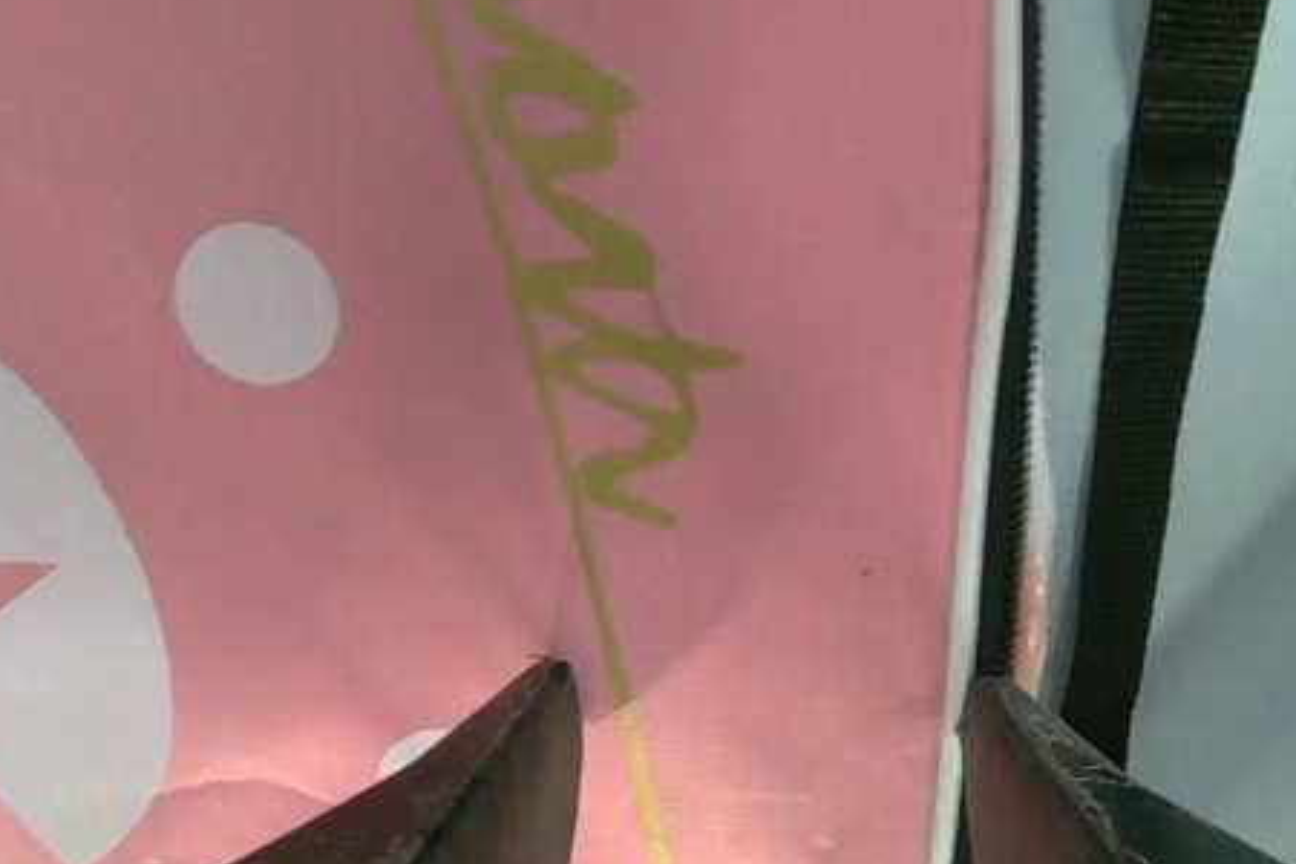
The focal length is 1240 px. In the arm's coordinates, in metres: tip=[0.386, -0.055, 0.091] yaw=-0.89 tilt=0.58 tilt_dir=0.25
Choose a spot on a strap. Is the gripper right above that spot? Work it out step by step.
Strap: pixel (1167, 243)
Spot straight below the gripper: (696, 583)
Gap right in the picture ≈ 0.099 m
Gap up in the picture ≈ 0.043 m
Picture right, in the arm's axes = (cos(yaw), sin(yaw)) = (cos(-0.89), sin(-0.89)) = (0.629, -0.777)
Picture up, in the arm's axes = (-sin(yaw), cos(yaw)) = (0.777, 0.629)
Move = gap right · picture right + gap up · picture up = 0.099 · (0.629, -0.777) + 0.043 · (0.777, 0.629) = (0.096, -0.050) m
Goal = tip + move = (0.386, -0.055) + (0.096, -0.050) = (0.482, -0.105) m
Length of the move = √(0.096² + (-0.050)²) = 0.108 m
Lined up (within 0.02 m)? 0.108 ≥ 0.02, so no
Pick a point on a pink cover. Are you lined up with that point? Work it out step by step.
Pink cover: pixel (116, 180)
Spot straight below the gripper: (696, 583)
Gap right in the picture ≈ -0.074 m
Gap up in the picture ≈ 0.058 m
Picture right, in the arm's axes = (cos(yaw), sin(yaw)) = (cos(-0.89), sin(-0.89)) = (0.629, -0.777)
Picture up, in the arm's axes = (-sin(yaw), cos(yaw)) = (0.777, 0.629)
Move = gap right · picture right + gap up · picture up = -0.074 · (0.629, -0.777) + 0.058 · (0.777, 0.629) = (-0.001, 0.094) m
Goal = tip + move = (0.386, -0.055) + (-0.001, 0.094) = (0.385, 0.039) m
Length of the move = √((-0.001)² + 0.094²) = 0.094 m
Lined up (within 0.02 m)? 0.094 ≥ 0.02, so no
